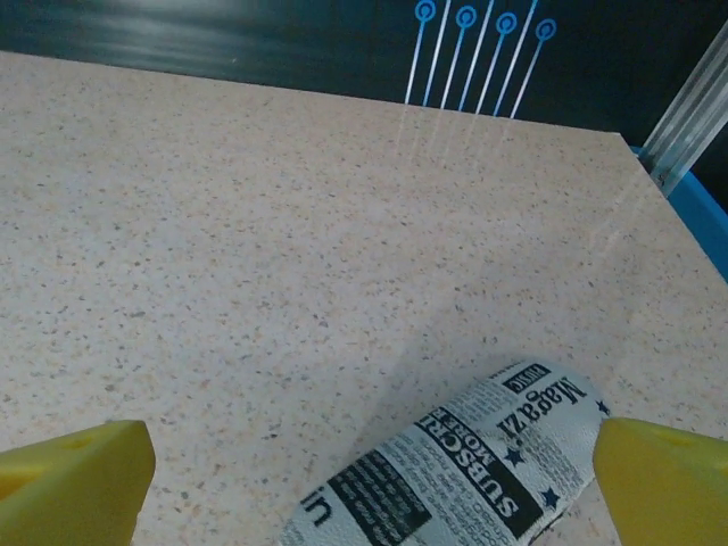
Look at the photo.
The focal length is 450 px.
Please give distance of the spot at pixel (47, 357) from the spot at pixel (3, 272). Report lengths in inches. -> about 2.7 inches
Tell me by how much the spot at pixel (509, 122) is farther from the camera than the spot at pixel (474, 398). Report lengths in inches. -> about 9.9 inches
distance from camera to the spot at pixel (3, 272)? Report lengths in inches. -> about 9.8 inches
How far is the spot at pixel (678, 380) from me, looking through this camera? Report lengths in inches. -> about 10.2 inches
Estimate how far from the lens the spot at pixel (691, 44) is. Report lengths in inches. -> about 15.8 inches
